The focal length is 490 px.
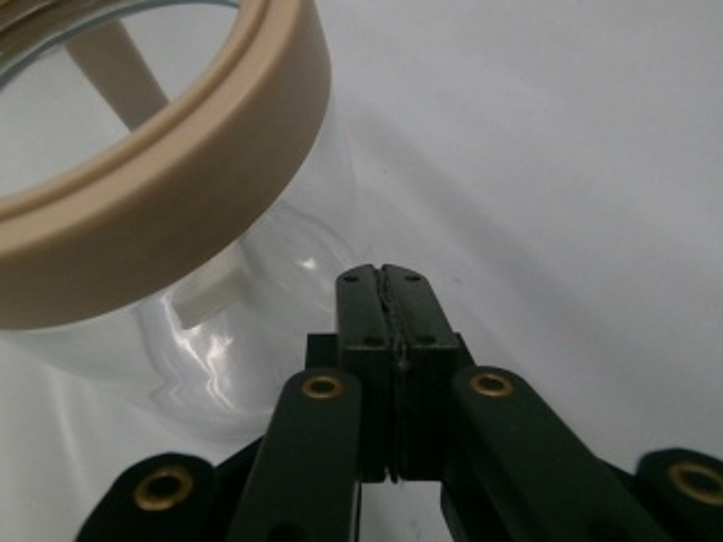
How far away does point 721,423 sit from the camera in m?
0.122

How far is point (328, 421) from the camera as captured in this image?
65 mm

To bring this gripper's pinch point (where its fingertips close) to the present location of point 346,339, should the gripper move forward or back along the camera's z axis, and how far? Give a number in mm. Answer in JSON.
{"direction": "back", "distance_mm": 32}

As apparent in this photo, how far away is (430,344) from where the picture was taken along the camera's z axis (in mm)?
79

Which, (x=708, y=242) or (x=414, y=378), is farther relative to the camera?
(x=708, y=242)

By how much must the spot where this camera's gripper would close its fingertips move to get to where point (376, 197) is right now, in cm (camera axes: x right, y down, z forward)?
(0.3, -3.4, 5.6)

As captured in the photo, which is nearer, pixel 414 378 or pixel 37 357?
pixel 414 378

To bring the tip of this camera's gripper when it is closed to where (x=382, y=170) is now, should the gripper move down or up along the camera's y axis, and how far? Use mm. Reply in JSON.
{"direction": "up", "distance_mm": 44}

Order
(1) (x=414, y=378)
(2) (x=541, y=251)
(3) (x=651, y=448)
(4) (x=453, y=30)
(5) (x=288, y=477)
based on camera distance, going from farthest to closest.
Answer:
1. (4) (x=453, y=30)
2. (2) (x=541, y=251)
3. (3) (x=651, y=448)
4. (1) (x=414, y=378)
5. (5) (x=288, y=477)

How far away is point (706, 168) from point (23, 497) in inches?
8.92

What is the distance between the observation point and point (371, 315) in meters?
0.089

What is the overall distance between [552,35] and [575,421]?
0.482 ft

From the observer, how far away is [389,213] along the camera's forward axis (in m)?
0.165

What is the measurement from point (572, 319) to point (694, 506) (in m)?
0.088

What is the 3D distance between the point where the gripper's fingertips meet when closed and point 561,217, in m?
0.077

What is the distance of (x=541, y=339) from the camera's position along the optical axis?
13.8 centimetres

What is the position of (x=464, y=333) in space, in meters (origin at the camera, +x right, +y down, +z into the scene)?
(0.029, 0.018, 0.142)

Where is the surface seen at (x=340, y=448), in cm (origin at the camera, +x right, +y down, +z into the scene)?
(-0.3, 2.2, 6.0)

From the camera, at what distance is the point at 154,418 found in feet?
0.455

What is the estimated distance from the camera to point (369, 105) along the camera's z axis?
19.0cm

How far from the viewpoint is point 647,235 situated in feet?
0.486

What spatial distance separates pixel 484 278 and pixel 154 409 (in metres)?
0.105

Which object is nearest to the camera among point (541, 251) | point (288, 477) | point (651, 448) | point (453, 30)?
point (288, 477)

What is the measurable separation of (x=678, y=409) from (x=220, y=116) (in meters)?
0.127

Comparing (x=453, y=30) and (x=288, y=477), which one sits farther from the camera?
(x=453, y=30)

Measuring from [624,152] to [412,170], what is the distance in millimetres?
68

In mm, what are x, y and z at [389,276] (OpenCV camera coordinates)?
(6, 1, 102)
